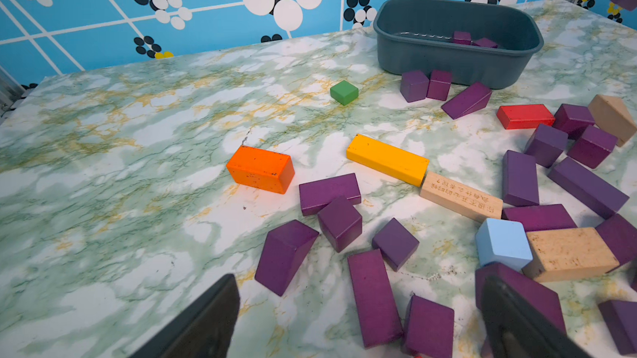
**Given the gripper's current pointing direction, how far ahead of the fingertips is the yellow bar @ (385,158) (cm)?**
Still 18 cm.

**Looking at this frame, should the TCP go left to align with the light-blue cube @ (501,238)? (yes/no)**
no

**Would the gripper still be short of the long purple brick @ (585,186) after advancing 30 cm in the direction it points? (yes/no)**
no

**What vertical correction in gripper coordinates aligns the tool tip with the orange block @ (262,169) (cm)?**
In gripper coordinates, the vertical correction needed to align with the orange block @ (262,169) is 5 cm down.

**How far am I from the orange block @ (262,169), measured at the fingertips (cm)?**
Approximately 18 cm.

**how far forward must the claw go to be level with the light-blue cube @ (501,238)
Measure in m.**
Approximately 0.09 m.

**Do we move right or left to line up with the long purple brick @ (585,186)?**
Right, judging by the image.

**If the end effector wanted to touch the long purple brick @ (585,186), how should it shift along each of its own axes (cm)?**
Shift 24 cm to the right, 6 cm down and 15 cm forward.

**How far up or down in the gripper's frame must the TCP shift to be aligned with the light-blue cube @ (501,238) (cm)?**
The gripper's vertical error to the light-blue cube @ (501,238), expressed in its own frame, is 7 cm down.

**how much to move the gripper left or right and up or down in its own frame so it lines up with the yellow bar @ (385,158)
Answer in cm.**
To center the yellow bar @ (385,158) on the tool axis, the gripper moves 4 cm to the right and 5 cm down.

